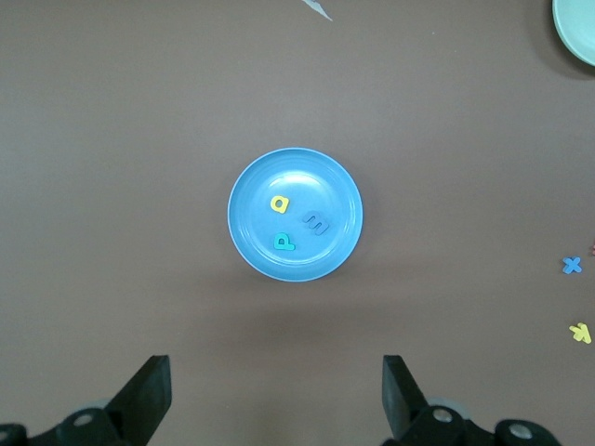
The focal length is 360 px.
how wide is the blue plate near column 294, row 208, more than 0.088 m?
yes
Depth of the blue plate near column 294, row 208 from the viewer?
0.548 m
